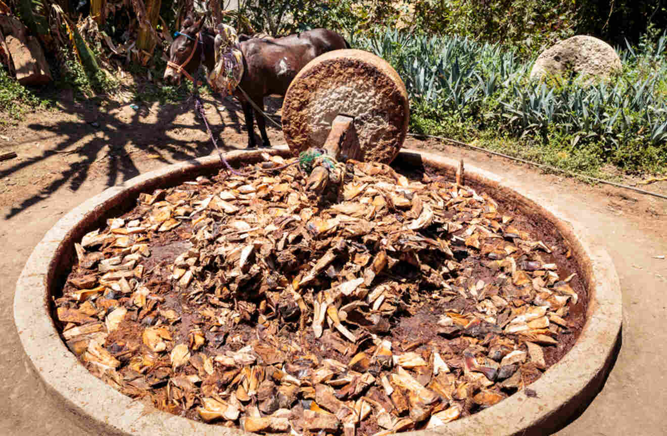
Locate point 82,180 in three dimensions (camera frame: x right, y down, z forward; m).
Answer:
(-2.57, -0.39, 4.71)

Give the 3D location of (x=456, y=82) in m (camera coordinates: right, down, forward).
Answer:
(1.57, -1.74, 5.89)

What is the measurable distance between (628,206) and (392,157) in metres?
2.33

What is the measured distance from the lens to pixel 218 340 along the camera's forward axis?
2541 mm

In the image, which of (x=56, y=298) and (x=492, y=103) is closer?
(x=56, y=298)

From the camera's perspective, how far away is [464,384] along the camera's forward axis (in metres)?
2.29

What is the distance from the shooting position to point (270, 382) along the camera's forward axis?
7.39 ft

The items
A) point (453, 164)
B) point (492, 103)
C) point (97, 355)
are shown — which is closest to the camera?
point (97, 355)

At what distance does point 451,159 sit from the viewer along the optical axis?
4207mm

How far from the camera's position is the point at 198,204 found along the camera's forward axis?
3707mm

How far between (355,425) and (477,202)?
2.33m

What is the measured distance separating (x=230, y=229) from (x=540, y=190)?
3203 mm

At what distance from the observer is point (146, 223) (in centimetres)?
351

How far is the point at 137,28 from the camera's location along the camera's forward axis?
758 centimetres

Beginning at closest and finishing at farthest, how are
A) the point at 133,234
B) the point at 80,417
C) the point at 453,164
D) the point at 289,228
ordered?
the point at 80,417 < the point at 289,228 < the point at 133,234 < the point at 453,164

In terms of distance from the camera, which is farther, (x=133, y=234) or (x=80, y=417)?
(x=133, y=234)

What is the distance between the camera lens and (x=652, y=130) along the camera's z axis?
5008mm

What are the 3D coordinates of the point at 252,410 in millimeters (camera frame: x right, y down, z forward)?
(-373, 893, 2135)

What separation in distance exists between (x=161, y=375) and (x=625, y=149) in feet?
16.9

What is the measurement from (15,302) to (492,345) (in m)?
2.61

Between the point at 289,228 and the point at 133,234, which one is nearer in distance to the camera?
the point at 289,228

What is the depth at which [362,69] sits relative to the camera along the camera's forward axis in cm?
374

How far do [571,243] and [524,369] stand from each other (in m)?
1.16
